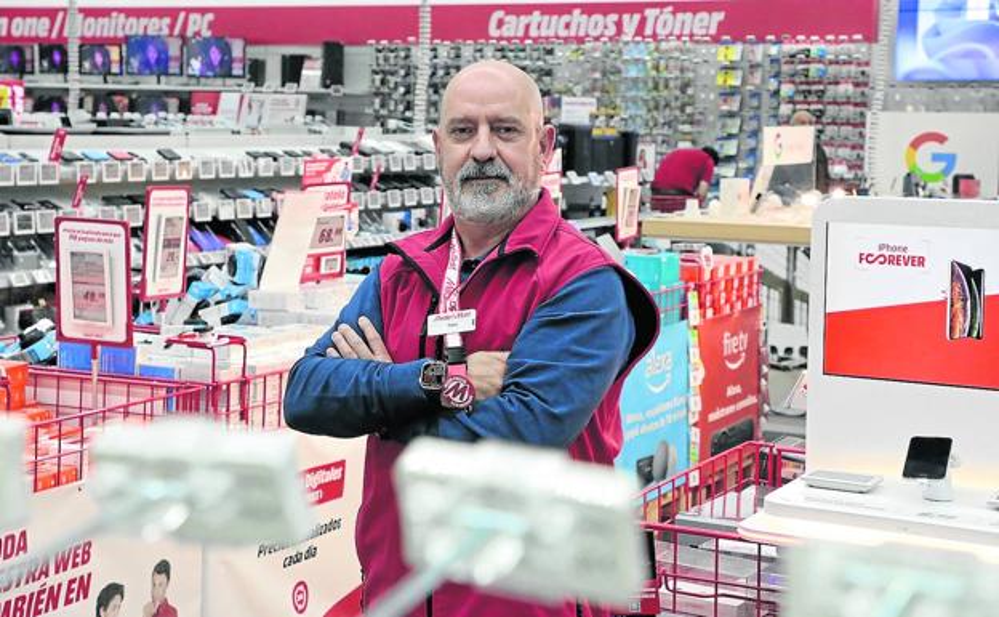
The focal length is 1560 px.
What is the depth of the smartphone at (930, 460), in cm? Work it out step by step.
Edge pixels: (904, 458), (949, 458)
Actual size across the view ≈ 7.2 cm
Size in pixels = 949 − 904 = 45 px
Depth = focal length × actual size ÷ size in pixels = 1560 × 7.2 ÷ 45 = 249.6 cm
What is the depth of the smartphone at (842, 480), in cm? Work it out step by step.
Edge pixels: (803, 477), (879, 485)
Actual size across the view ≈ 12.4 cm
Size in pixels = √((879 − 803)² + (485 − 477)²) = 76 px
Depth = focal length × actual size ÷ size in pixels = 1560 × 12.4 ÷ 76 = 254.5 cm
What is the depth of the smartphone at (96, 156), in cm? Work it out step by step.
Edge pixels: (82, 155), (109, 156)
Actual size across the view ≈ 12.4 cm
Size in pixels = √((109 − 82)² + (156 − 155)²) = 27 px
Depth = focal length × actual size ÷ size in pixels = 1560 × 12.4 ÷ 27 = 716.4 cm
